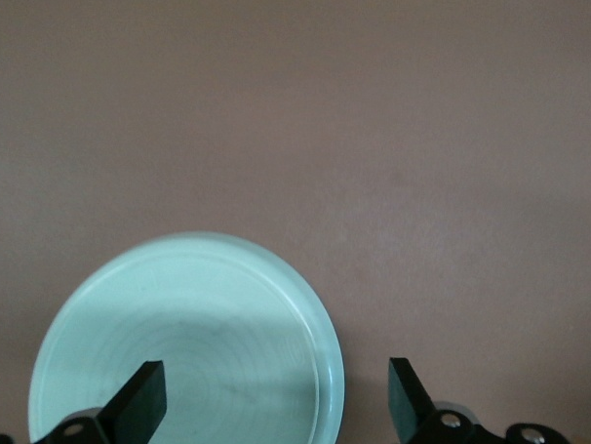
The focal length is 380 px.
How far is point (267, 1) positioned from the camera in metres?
0.268

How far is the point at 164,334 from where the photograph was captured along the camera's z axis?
211 millimetres

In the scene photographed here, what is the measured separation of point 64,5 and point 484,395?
0.383m

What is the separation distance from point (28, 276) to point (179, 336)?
0.372ft

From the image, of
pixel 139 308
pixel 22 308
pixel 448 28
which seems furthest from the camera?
pixel 448 28

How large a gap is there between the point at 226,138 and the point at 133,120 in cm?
6.6

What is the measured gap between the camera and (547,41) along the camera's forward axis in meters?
0.255

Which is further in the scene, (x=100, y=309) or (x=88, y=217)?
(x=88, y=217)

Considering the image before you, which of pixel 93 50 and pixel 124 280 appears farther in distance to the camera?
pixel 93 50

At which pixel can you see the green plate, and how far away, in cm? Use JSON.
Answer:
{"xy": [197, 341], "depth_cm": 21.0}

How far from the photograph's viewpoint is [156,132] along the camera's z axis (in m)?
0.254

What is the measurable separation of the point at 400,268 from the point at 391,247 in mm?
14

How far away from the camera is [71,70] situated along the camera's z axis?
0.264 meters

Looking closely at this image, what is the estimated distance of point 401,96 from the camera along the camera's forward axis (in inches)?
9.95

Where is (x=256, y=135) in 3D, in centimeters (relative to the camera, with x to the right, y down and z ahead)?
(-2.6, -5.8, 25.1)

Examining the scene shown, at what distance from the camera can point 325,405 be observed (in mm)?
199

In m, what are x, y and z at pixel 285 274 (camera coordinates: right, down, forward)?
(-0.006, 0.029, 0.211)

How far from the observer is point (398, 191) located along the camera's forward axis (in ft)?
0.791
